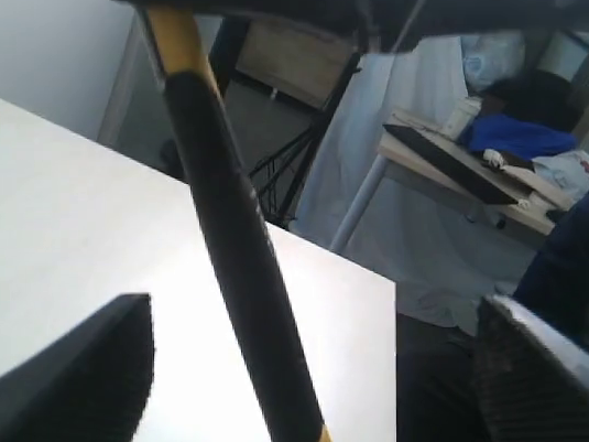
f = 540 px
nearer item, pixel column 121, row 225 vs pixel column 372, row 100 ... pixel column 121, row 225
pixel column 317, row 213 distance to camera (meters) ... 2.43
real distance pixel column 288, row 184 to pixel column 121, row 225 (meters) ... 1.98
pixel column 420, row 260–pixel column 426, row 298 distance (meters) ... 0.17
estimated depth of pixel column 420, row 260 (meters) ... 2.34
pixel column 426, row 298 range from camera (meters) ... 2.37
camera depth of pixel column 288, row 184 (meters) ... 2.59
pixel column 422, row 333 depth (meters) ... 2.28
